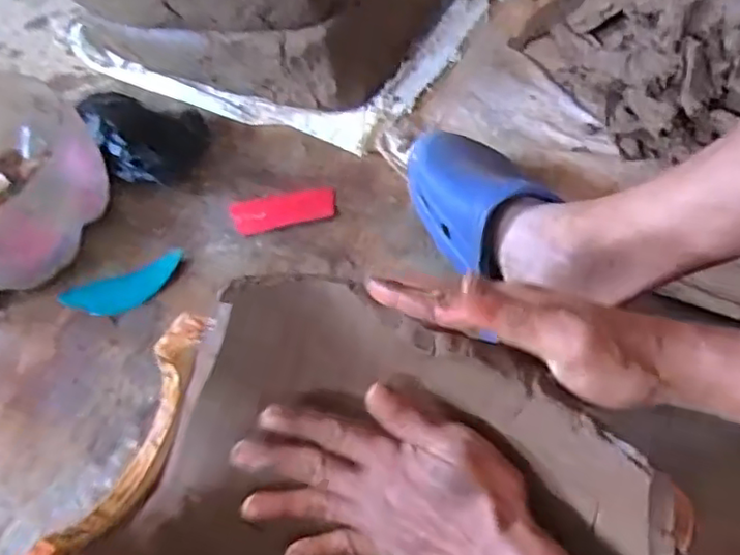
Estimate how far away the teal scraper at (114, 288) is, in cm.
64.4
